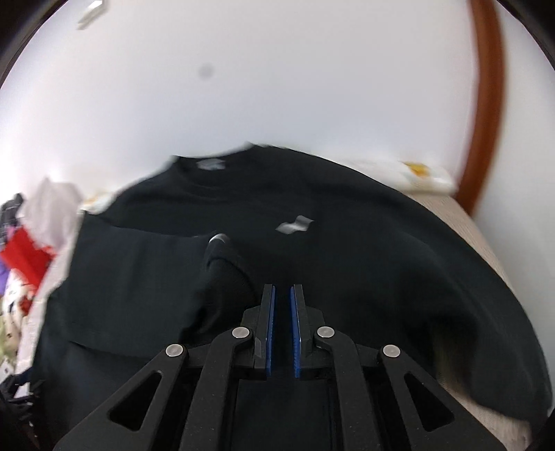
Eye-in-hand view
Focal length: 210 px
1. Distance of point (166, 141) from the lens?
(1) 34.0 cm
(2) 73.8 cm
1
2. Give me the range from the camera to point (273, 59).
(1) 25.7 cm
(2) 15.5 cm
1
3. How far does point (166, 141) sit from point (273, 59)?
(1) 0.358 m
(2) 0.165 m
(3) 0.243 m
3
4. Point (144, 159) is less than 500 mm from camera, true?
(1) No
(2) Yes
2
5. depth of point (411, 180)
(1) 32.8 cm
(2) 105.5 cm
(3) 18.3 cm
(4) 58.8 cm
1
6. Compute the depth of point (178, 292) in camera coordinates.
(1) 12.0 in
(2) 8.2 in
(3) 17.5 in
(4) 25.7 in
2
